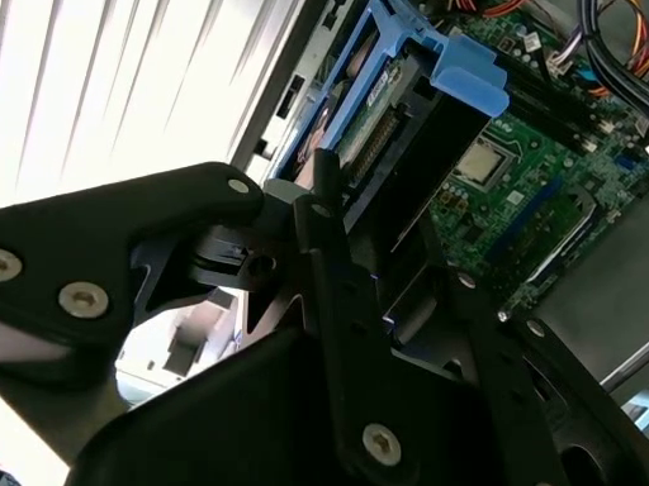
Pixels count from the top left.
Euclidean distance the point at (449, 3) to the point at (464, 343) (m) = 0.35
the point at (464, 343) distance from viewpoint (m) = 0.10
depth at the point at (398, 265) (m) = 0.14
